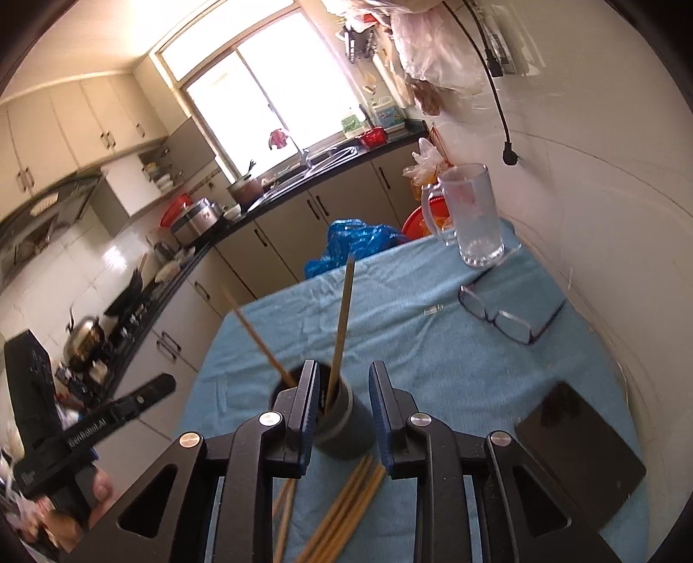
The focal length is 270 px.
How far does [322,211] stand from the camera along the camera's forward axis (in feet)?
4.605

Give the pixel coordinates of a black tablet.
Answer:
[581, 459]

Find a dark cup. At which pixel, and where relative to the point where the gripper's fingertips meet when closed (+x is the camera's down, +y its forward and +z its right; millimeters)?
(347, 433), offset (93, 104, 4)

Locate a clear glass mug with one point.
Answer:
[472,217]

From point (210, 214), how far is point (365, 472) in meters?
1.712

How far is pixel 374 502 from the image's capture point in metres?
0.213

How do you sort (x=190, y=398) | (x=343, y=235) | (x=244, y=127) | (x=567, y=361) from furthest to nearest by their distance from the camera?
(x=244, y=127) → (x=343, y=235) → (x=190, y=398) → (x=567, y=361)

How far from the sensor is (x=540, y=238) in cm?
49.8

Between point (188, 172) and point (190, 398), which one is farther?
point (188, 172)

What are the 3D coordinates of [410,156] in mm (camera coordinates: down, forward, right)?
(-726, 1183, 351)

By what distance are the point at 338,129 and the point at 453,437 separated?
1.998 m

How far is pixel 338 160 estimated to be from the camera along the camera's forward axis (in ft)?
4.311

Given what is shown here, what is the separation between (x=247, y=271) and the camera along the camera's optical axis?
65.97 inches

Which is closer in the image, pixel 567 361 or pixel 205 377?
pixel 567 361

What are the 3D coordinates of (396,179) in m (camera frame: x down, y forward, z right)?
(-0.621, 1.266, 0.284)

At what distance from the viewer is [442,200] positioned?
0.812 meters

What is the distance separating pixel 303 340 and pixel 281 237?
1.175 m

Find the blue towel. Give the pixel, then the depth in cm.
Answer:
(433,368), 30.5 cm

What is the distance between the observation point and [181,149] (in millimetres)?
1574

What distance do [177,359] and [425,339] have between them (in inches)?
45.95

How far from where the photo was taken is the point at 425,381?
29.8 cm
